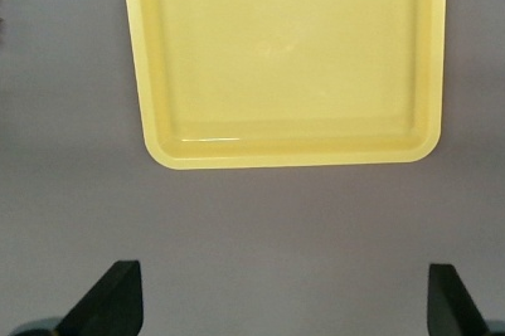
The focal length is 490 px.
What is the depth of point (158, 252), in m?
0.61
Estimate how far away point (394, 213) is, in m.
0.60
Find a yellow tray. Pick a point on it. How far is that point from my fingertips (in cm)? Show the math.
Where the fingertips would meet: pixel (290, 276), depth ≈ 16.4 cm
Yellow tray: pixel (289, 40), depth ≈ 54.4 cm
Forward = object depth - fingertip depth = 54.4 - 16.4 = 38.0 cm
Right of the fingertips ≈ -2.7 cm
Down from the fingertips ≈ -12.4 cm
Distance = sqrt(forward^2 + right^2 + down^2) = sqrt(38.0^2 + (-2.7)^2 + (-12.4)^2) = 40.1 cm
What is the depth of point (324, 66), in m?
0.55
